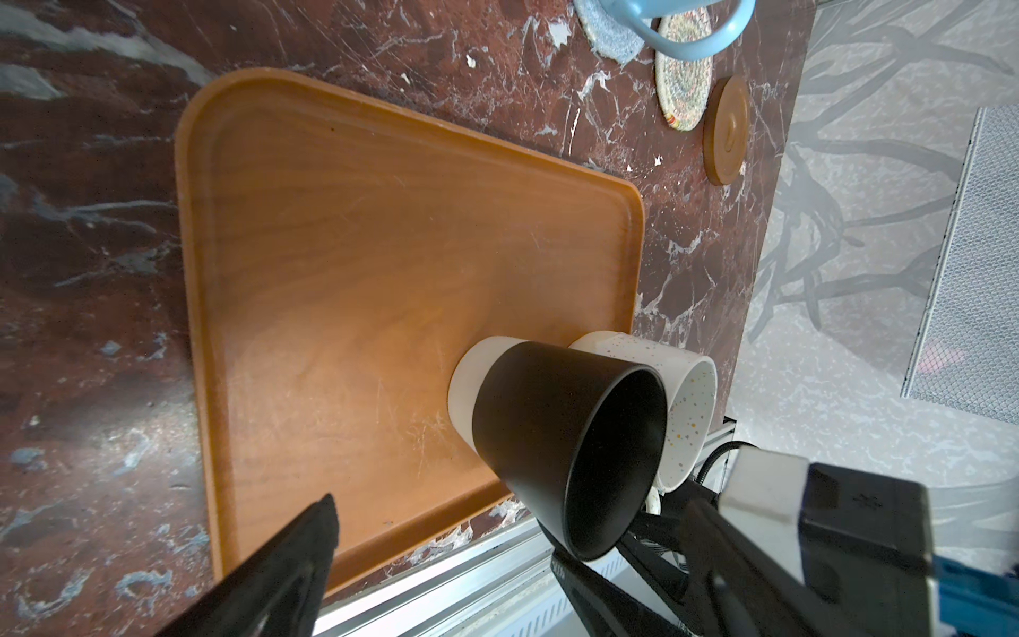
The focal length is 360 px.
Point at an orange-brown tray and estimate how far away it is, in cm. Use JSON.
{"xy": [387, 237], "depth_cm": 17.9}
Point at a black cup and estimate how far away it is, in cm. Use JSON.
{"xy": [571, 412], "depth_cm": 15.3}
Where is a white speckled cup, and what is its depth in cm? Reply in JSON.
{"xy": [628, 346], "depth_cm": 25.6}
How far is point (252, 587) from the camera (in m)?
0.066
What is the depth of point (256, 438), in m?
0.156
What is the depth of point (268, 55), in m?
0.139
